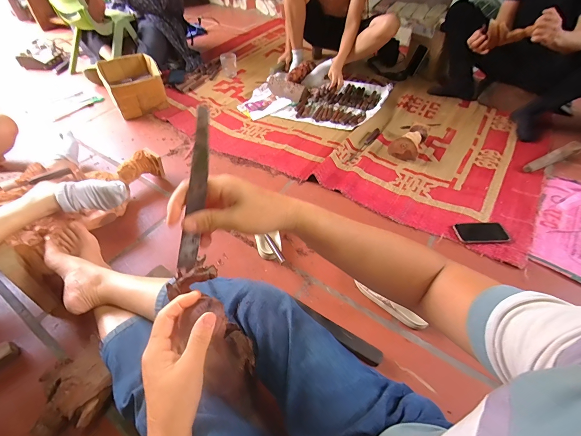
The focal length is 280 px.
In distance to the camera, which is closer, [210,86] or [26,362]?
[26,362]

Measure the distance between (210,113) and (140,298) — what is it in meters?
1.015

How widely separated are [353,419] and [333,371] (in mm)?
65

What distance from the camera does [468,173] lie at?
107.8 cm

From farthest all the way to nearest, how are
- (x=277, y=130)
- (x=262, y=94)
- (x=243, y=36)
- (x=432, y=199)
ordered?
(x=243, y=36), (x=262, y=94), (x=277, y=130), (x=432, y=199)

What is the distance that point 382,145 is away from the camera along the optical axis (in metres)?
1.193

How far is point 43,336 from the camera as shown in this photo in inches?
26.85

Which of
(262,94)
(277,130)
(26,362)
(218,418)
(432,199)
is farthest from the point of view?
(262,94)

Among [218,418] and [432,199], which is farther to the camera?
[432,199]

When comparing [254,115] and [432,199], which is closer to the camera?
[432,199]

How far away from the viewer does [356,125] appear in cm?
124.9

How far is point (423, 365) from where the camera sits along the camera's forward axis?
64.7 centimetres

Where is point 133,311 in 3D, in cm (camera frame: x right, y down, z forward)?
(-32.4, 19.3, 56.8)

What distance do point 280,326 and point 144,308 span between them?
0.305 meters

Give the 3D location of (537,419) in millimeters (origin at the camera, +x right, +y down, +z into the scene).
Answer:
(167, 137, 194)

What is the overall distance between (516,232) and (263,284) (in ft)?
2.772

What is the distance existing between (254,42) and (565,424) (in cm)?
227.6

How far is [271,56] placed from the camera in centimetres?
179.8

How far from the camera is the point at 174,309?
30.6 centimetres

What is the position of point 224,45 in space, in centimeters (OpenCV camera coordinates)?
(-46.3, -120.5, 198.0)

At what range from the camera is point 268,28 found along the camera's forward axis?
83.08 inches

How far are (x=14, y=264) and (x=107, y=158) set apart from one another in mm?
648

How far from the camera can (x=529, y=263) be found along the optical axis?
2.696 ft
